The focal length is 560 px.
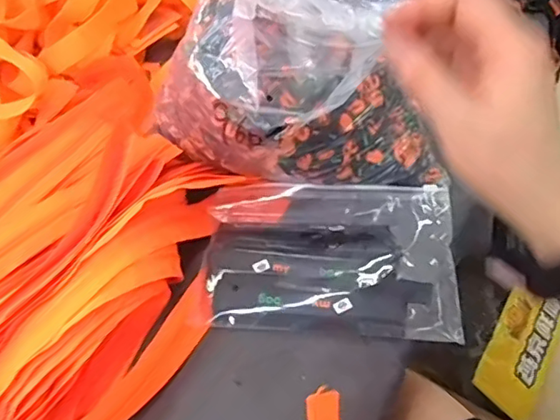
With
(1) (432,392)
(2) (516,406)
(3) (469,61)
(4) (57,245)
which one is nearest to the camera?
(3) (469,61)

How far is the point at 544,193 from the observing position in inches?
10.76

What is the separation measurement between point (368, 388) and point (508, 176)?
191 mm

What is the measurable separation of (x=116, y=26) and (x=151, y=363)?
376 millimetres

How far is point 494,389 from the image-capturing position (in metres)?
0.89

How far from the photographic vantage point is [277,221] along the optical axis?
469mm

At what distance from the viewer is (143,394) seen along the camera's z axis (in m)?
0.38

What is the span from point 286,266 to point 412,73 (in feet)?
0.64

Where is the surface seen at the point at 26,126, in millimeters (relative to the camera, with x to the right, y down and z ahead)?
(-260, -85, 564)

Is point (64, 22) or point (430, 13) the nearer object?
point (430, 13)

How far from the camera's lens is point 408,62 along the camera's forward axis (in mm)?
280

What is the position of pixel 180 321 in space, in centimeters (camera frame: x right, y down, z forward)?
(-7.5, 8.3, 41.6)

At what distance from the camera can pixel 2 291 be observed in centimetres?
38.3

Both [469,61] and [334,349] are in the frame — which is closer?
[469,61]

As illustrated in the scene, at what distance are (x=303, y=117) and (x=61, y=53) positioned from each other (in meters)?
0.32

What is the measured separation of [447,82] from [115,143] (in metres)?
0.27

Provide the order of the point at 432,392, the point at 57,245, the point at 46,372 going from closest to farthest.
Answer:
1. the point at 46,372
2. the point at 57,245
3. the point at 432,392

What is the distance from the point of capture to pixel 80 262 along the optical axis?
382 mm

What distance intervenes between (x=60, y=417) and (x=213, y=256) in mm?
156

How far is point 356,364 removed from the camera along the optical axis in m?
0.40

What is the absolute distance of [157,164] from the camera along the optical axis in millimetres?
440

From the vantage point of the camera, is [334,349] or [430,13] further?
[334,349]

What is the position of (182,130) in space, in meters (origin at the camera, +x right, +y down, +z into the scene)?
(-0.082, -0.067, 0.464)
